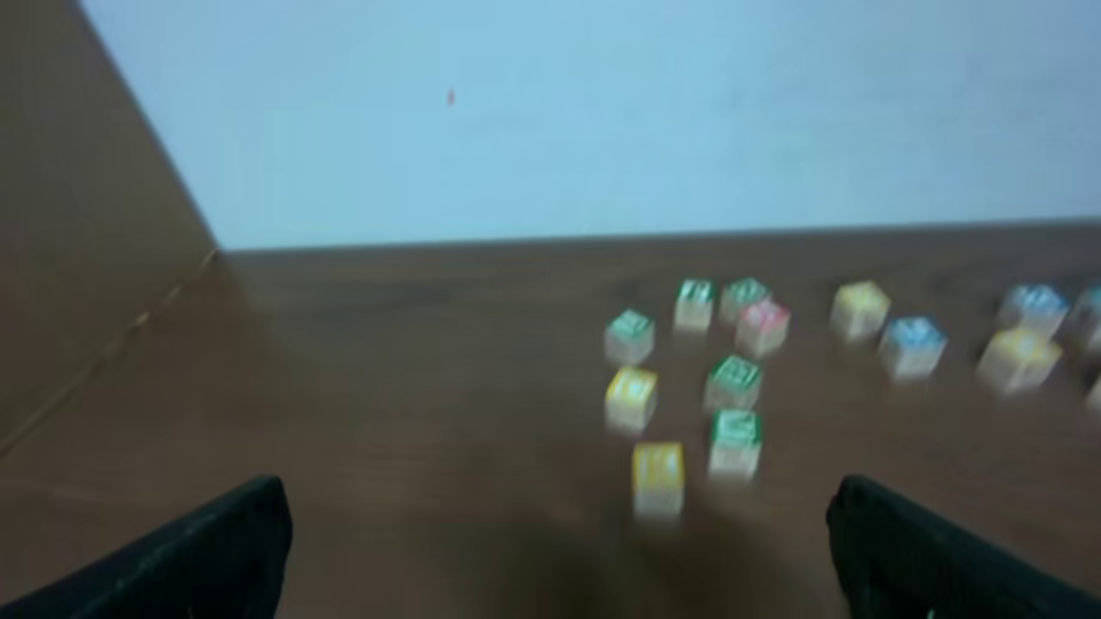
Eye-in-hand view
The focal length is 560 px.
At a 1 cm opening, is the pale cube at (659, 456) narrow enough for the gripper fingers?
A: Yes
B: No
B: No
Is the yellow cube at (632, 389) slimmer than 1.5 cm?
A: Yes
B: No
B: No
In the image, should the pale cube at (659, 456) move up or down to reach the green-faced cube at (628, 334)?
A: up
B: down
A: up
what's the camera-frame offset from the pale cube at (659, 456) to the yellow cube at (632, 389) (left/right, up/down, forward/back)?
A: left 1.1 cm; down 3.6 cm; forward 4.9 cm
B: left 1.1 cm; up 3.6 cm; forward 4.9 cm
B: left 1.1 cm; up 3.6 cm; forward 4.9 cm
